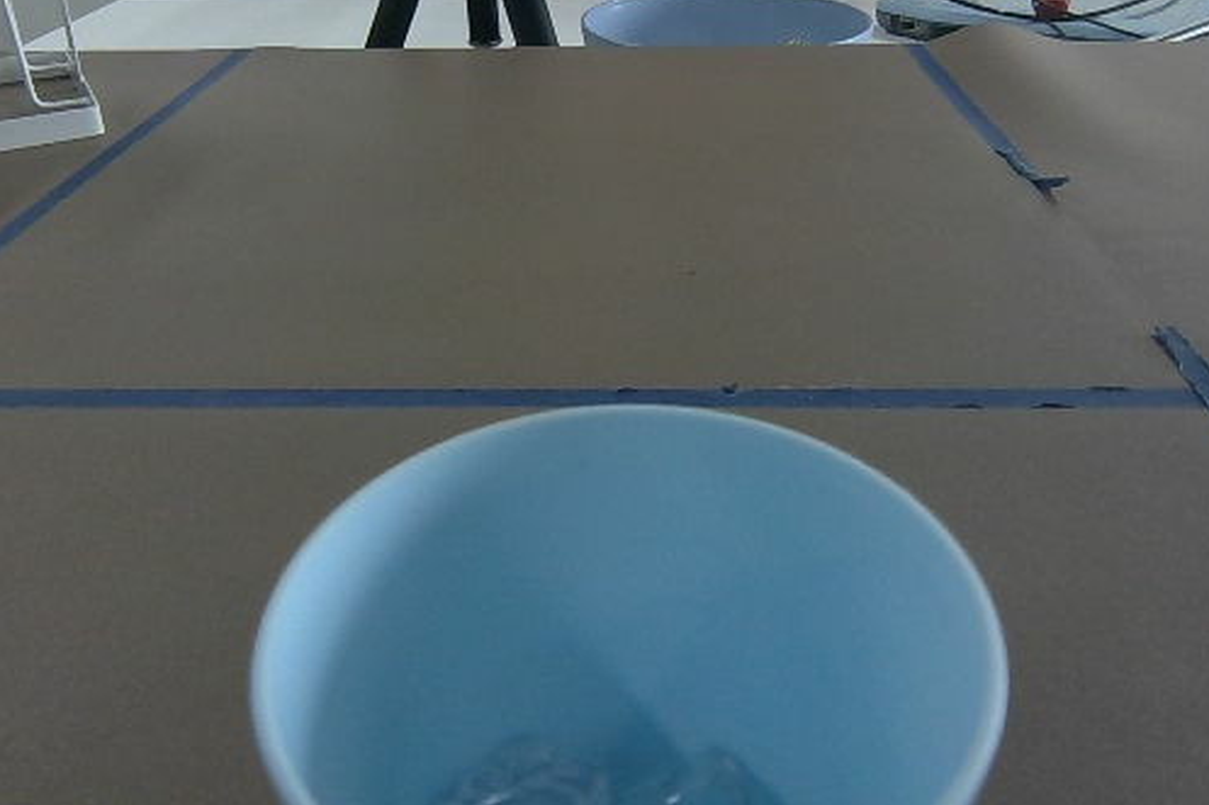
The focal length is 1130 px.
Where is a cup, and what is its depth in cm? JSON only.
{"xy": [636, 655], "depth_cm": 19.6}
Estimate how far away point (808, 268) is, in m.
0.395
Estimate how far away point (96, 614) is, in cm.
24.4
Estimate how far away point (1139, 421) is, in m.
0.305
